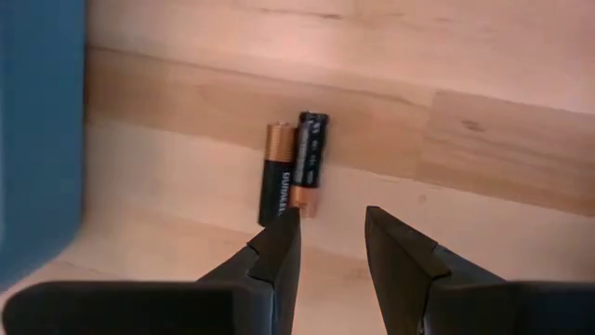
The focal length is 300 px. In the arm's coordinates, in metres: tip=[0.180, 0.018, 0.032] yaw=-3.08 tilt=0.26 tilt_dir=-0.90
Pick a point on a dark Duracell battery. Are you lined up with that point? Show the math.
Dark Duracell battery: pixel (277, 172)
Where the gripper would land: (335, 198)
Offset right in the image ≈ -0.025 m
Offset up in the image ≈ 0.014 m
Image right, in the arm's axes = (cos(yaw), sin(yaw)) = (cos(-3.08), sin(-3.08)) = (-0.998, -0.062)
Image up, in the arm's axes = (-sin(yaw), cos(yaw)) = (0.062, -0.998)
Move = offset right × image right + offset up × image up = -0.025 × (-0.998, -0.062) + 0.014 × (0.062, -0.998) = (0.026, -0.012) m
New position = tip + move = (0.180, 0.018) + (0.026, -0.012) = (0.206, 0.006) m
Length of the move = √(0.026² + (-0.012)²) = 0.029 m
Lined up (within 0.02 m)? 0.029 ≥ 0.02, so no
